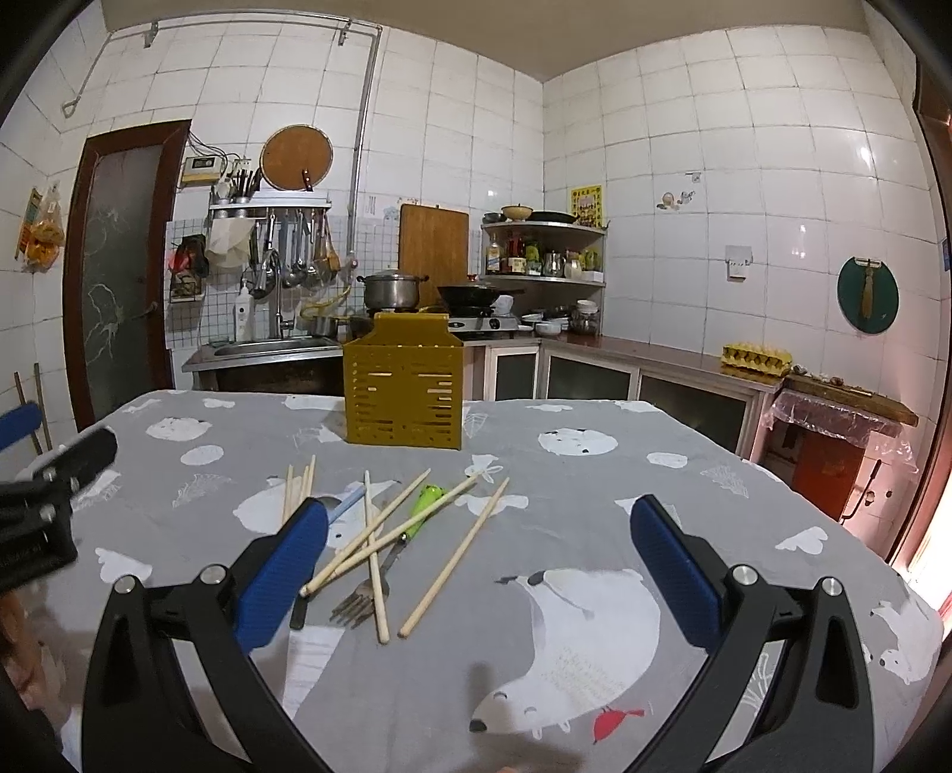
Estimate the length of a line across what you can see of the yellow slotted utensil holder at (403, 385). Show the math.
Actual span ≈ 15.3 cm
Opposite edges: (343, 375), (463, 379)
Apparent span = √((463 - 343)² + (379 - 375)²) = 120 px
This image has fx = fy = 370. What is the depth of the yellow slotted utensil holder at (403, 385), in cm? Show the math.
Distance = focal length · actual span / apparent span = 370 · 15.3 / 120 = 47.2 cm
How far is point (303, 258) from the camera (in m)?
1.51
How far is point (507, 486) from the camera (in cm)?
37.3
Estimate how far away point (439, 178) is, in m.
1.86
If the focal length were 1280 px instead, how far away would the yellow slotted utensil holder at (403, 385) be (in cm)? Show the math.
Distance = focal length · actual span / apparent span = 1280 · 15.3 / 120 = 163.2 cm
